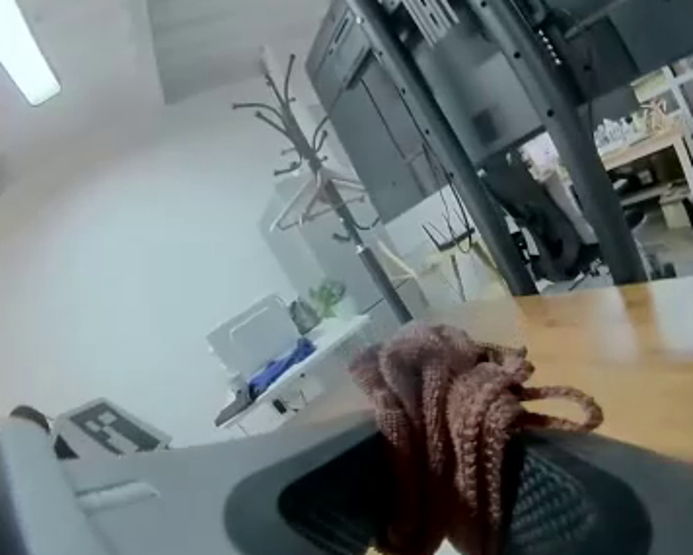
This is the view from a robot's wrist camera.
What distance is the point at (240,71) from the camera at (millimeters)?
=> 2252 millimeters.
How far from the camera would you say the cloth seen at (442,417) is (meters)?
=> 0.077 meters.
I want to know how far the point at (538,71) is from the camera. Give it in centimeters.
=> 26.5 centimeters.
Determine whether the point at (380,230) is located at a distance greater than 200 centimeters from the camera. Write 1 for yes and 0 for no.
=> 0
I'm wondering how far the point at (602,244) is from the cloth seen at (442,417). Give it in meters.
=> 0.404 meters.
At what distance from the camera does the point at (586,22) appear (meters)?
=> 0.238 meters.
